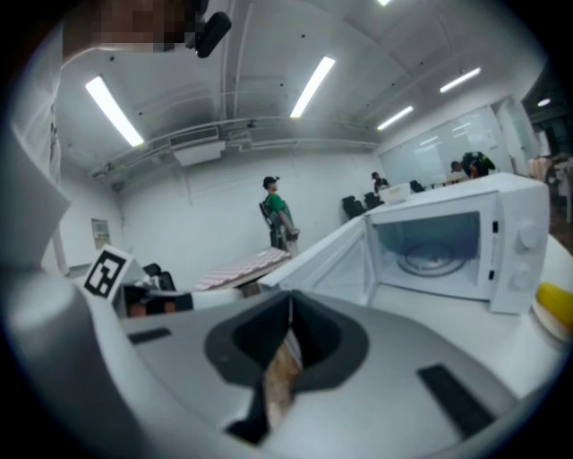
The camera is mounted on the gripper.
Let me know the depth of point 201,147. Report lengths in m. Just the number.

2.07

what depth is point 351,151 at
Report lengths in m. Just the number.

4.16

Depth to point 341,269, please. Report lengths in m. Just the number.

0.27

